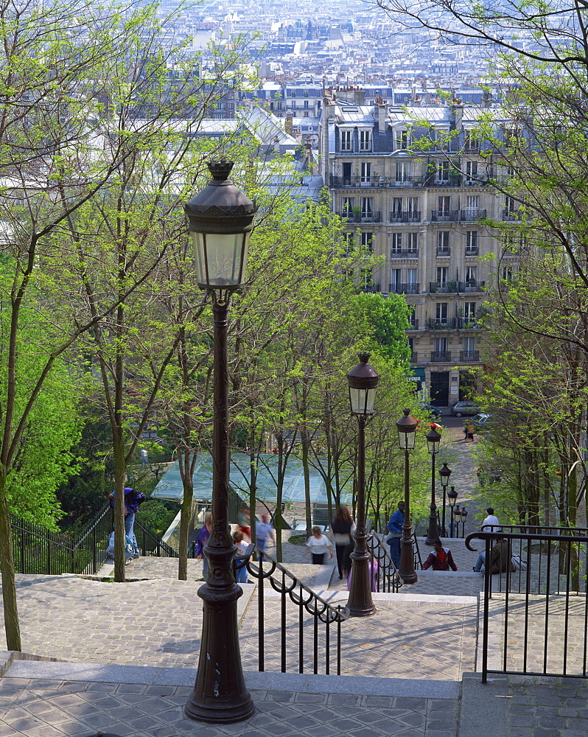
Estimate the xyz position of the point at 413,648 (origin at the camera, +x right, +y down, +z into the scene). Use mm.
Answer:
(1321, 3094, 9898)

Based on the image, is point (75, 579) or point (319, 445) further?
point (319, 445)

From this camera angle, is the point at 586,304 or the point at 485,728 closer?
the point at 485,728

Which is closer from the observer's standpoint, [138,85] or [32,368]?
[138,85]

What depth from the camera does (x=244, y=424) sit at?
62.9ft

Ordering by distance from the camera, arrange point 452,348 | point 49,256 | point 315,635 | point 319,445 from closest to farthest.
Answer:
1. point 315,635
2. point 49,256
3. point 319,445
4. point 452,348

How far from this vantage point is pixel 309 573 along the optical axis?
1655 cm

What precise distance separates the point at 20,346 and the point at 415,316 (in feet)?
129

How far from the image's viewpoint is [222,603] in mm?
6355

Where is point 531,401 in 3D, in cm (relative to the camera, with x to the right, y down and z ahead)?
(453, 63, 1711)

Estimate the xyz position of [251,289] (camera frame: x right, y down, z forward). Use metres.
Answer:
(-0.78, -1.45, 16.42)

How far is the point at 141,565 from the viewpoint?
17.6 m

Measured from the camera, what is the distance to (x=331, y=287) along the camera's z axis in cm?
2566

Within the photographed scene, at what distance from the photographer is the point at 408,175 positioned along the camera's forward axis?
55.5 m

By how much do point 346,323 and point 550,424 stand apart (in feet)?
36.7

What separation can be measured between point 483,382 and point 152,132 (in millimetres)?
20105

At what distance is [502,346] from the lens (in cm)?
2289

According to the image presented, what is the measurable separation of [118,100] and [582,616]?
873 centimetres

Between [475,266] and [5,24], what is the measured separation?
50305mm

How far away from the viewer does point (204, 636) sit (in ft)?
21.2

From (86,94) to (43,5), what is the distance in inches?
54.5

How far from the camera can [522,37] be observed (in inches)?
356

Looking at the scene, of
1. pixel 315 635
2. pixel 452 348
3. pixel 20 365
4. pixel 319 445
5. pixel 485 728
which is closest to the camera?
pixel 485 728
